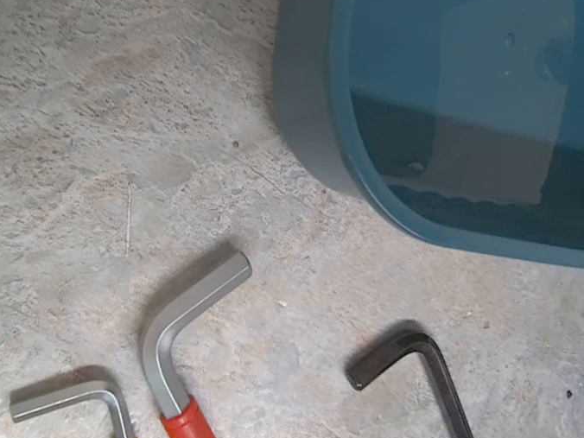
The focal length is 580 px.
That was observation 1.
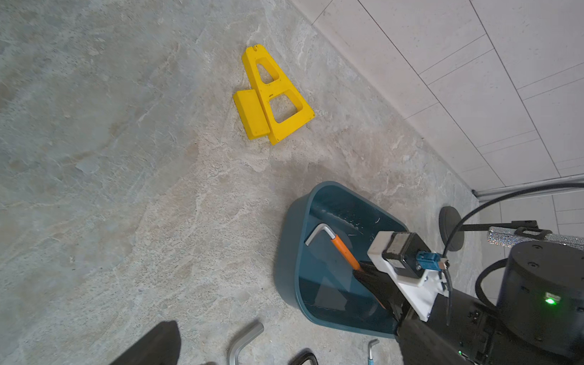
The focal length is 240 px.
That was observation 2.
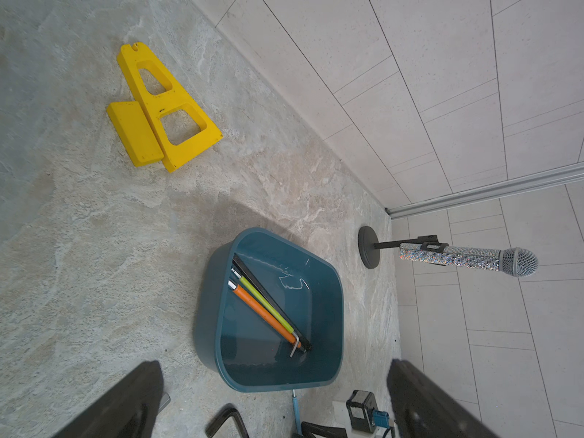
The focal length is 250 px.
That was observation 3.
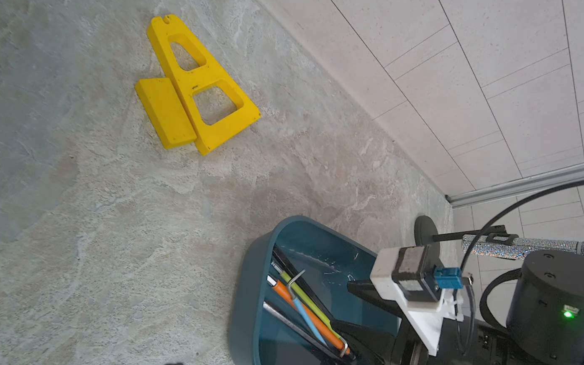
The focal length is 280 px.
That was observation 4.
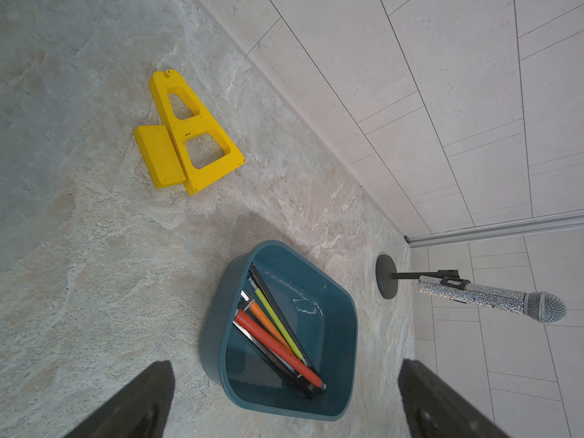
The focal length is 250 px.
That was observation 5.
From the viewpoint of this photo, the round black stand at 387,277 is 63.9 cm away.
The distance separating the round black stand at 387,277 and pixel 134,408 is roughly 65.0 cm.
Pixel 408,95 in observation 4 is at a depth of 56.2 cm.
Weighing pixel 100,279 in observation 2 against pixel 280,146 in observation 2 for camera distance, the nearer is pixel 100,279 in observation 2.
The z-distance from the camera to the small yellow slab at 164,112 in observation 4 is 28.4 cm.
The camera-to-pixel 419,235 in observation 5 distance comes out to 85.5 cm.
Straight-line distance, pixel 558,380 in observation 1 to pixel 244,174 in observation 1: 19.0 cm.
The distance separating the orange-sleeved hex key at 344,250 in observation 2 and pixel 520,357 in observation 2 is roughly 19.1 cm.
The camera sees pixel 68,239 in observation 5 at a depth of 20.0 cm.
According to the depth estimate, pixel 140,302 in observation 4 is 23.7 cm from the camera.
